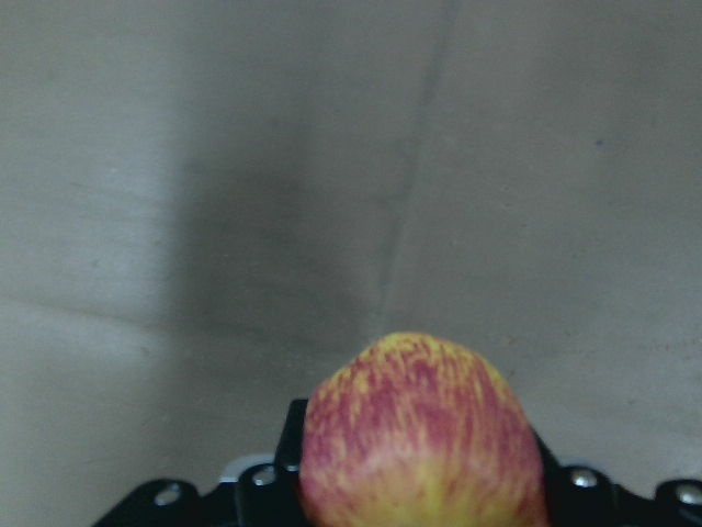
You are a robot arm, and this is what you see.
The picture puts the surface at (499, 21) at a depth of 19cm.
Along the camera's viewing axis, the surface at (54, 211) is 21cm out.
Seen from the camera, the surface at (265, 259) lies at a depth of 22cm.
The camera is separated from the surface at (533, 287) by 22cm.
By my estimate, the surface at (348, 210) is 21cm from the camera.
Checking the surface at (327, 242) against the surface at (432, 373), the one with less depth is the surface at (432, 373).
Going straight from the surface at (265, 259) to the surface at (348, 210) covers 4cm.
